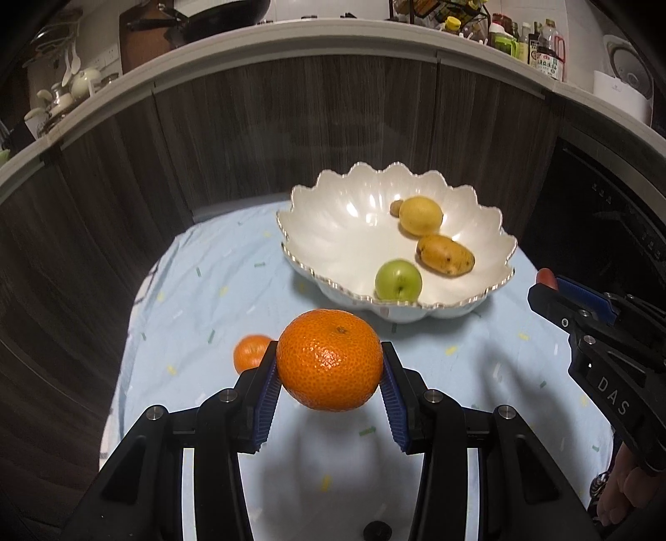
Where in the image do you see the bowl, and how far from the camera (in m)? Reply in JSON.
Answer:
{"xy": [333, 217], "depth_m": 0.357}

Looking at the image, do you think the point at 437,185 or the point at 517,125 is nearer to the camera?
the point at 437,185

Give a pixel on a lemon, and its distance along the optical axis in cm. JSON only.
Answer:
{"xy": [421, 217], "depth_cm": 30.8}

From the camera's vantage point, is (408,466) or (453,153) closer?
(408,466)

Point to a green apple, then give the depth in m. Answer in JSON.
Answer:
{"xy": [398, 280], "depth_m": 0.236}

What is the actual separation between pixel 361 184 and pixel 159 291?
13.08 inches

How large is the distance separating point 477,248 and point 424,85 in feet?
1.23

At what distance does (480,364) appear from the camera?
214 millimetres

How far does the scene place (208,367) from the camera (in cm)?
22.5

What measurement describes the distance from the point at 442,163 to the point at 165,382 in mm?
671

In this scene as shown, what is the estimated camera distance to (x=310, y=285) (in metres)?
0.30

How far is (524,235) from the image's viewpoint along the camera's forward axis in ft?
2.18

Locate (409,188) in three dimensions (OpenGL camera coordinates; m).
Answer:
(0.126, 0.148, -0.370)

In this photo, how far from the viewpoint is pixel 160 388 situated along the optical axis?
203 mm

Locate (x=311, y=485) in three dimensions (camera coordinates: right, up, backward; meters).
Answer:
(-0.014, -0.158, -0.153)

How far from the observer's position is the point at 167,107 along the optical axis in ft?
1.16

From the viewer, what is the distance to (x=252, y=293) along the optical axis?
0.957ft

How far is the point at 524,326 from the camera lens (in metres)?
0.23

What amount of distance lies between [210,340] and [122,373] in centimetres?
12.3

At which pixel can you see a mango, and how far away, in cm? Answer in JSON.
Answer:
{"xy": [446, 255], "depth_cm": 27.0}

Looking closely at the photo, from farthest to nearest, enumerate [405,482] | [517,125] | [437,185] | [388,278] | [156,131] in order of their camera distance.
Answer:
1. [517,125]
2. [156,131]
3. [437,185]
4. [388,278]
5. [405,482]

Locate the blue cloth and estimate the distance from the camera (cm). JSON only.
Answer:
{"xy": [200, 300], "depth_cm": 28.4}
